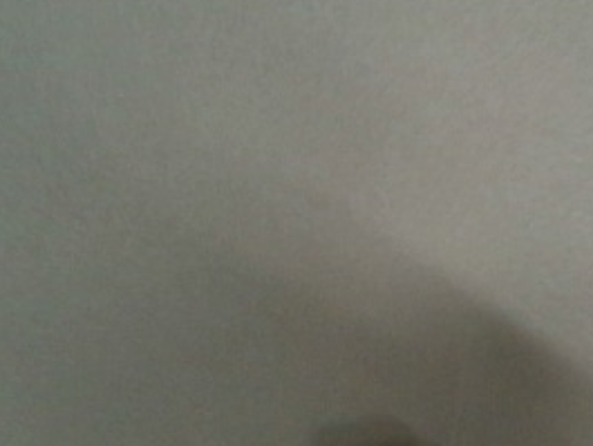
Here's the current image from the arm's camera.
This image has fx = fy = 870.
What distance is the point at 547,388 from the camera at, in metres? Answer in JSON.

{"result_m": 0.181}

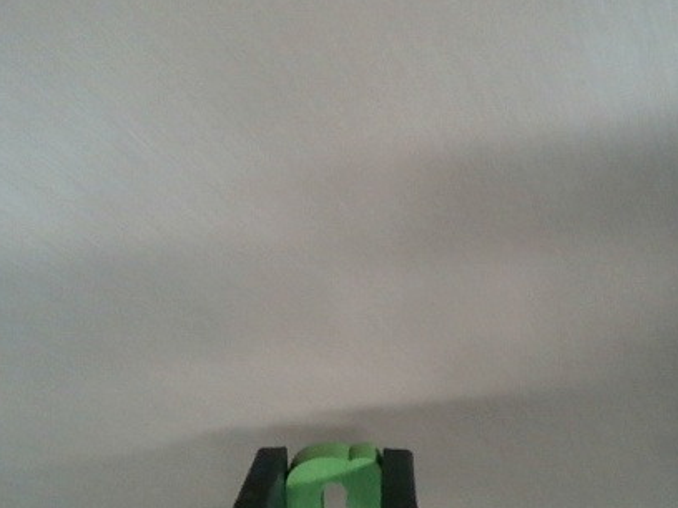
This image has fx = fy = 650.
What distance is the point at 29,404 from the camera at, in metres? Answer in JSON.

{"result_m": 0.189}

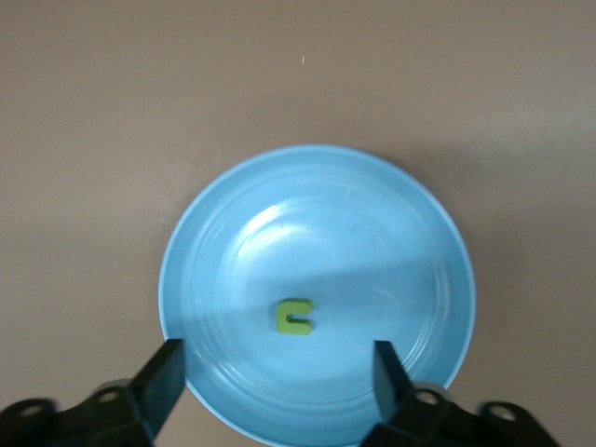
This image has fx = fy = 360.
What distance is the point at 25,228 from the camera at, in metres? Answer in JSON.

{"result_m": 0.261}

